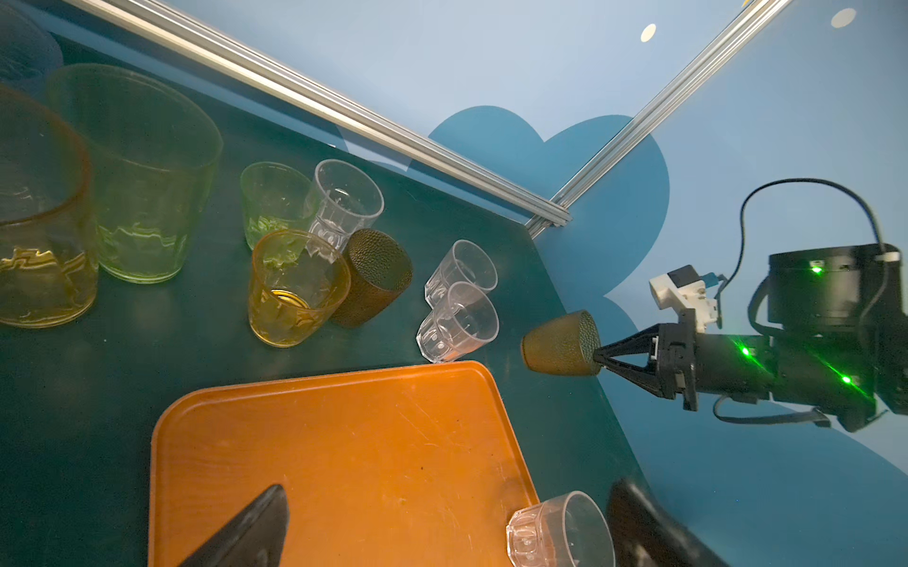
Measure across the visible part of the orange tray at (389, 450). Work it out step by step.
Real size: about 39.1 cm
Opposite edges: (151, 464), (525, 464)
Size in pixels = 525 - 151 = 374 px
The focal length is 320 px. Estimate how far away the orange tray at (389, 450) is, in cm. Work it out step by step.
Distance from the camera = focal length * real size / size in pixels = 320 * 39.1 / 374 = 33.5 cm
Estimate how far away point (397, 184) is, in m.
0.59
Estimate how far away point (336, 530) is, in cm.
27.7
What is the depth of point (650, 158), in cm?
68.5
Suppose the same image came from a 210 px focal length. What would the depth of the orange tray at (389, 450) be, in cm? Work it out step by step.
Distance from the camera = focal length * real size / size in pixels = 210 * 39.1 / 374 = 22.0 cm
